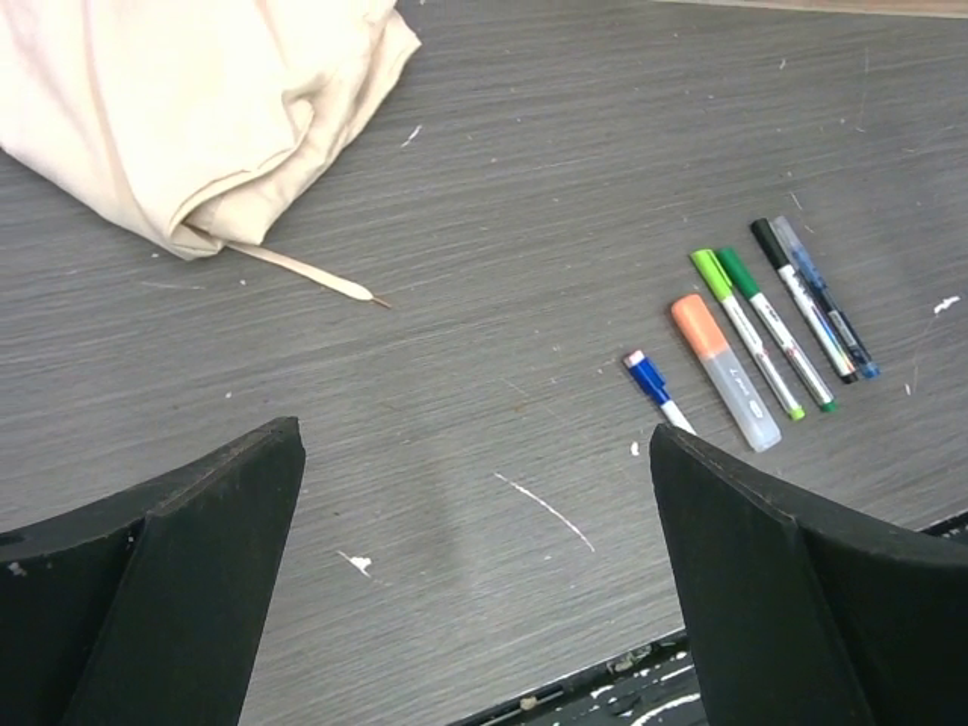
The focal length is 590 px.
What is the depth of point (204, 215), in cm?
33.9
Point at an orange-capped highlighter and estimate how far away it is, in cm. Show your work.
Position in the image: (690, 313)
Edge pixels: (681, 298), (770, 445)
Span in the image = √((770 − 681)² + (445 − 298)²) = 172 px
Actual span ≈ 11.8 cm
Depth = focal length × actual span ÷ span in the image = 590 × 11.8 ÷ 172 = 40.5 cm
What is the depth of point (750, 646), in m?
0.095
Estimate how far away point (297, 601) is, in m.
0.333
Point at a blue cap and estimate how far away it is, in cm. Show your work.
Position in the image: (640, 366)
Edge pixels: (631, 354), (666, 401)
Span in the image = √((666 − 631)² + (401 − 354)²) = 59 px
Actual span ≈ 4.0 cm
Depth = focal length × actual span ÷ span in the image = 590 × 4.0 ÷ 59 = 40.0 cm
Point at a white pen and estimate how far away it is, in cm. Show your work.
Position in the image: (704, 257)
Edge pixels: (698, 249), (802, 418)
Span in the image = √((802 − 698)² + (418 − 249)²) = 198 px
Actual span ≈ 14.2 cm
Depth = focal length × actual span ÷ span in the image = 590 × 14.2 ÷ 198 = 42.3 cm
